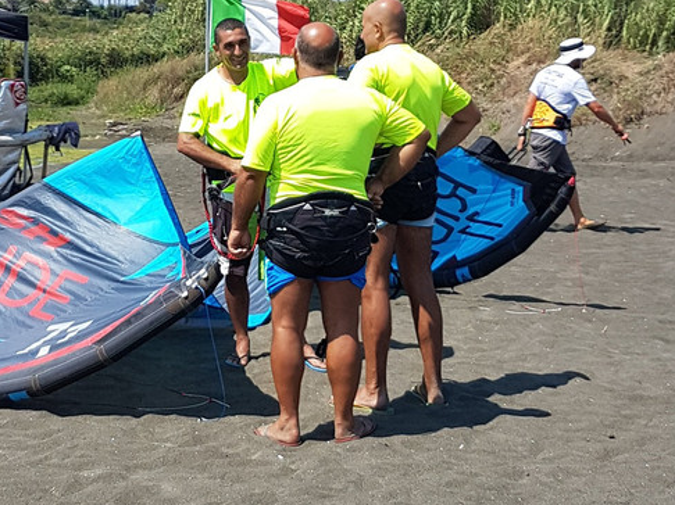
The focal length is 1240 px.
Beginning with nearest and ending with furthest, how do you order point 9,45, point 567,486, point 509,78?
point 567,486 < point 509,78 < point 9,45

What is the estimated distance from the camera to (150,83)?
30.6 meters

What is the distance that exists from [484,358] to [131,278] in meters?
2.05

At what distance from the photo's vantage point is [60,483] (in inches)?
194

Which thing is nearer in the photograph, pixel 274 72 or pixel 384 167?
pixel 384 167

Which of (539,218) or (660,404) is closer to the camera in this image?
(660,404)

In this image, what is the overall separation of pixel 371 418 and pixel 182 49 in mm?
27420

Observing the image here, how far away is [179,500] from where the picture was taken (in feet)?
15.6

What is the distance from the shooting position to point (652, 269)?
390 inches

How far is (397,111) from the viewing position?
5.28 metres

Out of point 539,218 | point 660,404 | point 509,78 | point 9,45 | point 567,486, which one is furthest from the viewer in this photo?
point 9,45

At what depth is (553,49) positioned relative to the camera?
23.1 meters

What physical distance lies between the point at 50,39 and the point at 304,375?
48.4 meters

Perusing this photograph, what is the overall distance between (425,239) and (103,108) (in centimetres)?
2613

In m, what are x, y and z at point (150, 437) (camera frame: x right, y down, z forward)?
(-0.83, 0.82, 5.50)

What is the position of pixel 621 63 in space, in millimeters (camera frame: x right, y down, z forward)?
(4927, -3303, 21627)

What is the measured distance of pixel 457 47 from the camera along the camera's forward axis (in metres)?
24.3

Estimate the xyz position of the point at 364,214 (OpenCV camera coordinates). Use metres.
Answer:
(0.11, -0.16, 5.13)

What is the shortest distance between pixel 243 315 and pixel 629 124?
1448 centimetres

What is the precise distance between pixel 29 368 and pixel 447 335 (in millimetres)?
2779

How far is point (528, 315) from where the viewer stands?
816 cm

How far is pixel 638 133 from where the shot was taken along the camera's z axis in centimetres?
1965

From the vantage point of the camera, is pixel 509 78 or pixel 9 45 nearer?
pixel 509 78
